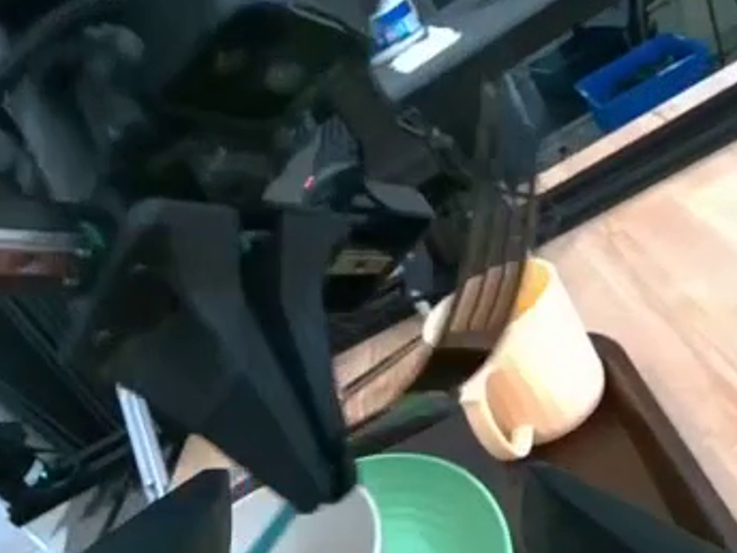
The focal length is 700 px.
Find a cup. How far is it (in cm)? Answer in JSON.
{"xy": [532, 395], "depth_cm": 39.9}
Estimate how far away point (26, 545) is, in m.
3.509
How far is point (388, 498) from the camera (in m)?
0.445
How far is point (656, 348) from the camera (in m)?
0.444
